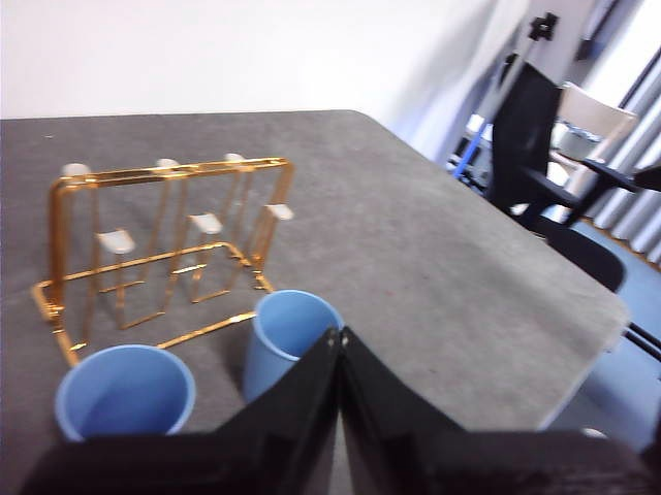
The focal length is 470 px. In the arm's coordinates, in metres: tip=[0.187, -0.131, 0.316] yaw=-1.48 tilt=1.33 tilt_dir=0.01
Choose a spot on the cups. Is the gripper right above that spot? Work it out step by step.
Cups: pixel (124, 390)
Spot straight below the gripper: below the picture
Gap right in the picture ~ -0.094 m
Gap up in the picture ~ 0.135 m
Picture right, in the arm's axes = (cos(yaw), sin(yaw)) = (cos(-1.48), sin(-1.48)) = (0.091, -0.996)
Picture up, in the arm's axes = (-sin(yaw), cos(yaw)) = (0.996, 0.091)
Move = gap right * picture right + gap up * picture up = -0.094 * (0.091, -0.996) + 0.135 * (0.996, 0.091) = (0.126, 0.106) m
New position = tip + move = (0.187, -0.131) + (0.126, 0.106) = (0.313, -0.025) m
Length of the move = sqrt(0.126**2 + 0.106**2) = 0.165 m
Lined up (within 0.02 m)? 0.165 >= 0.02, so no
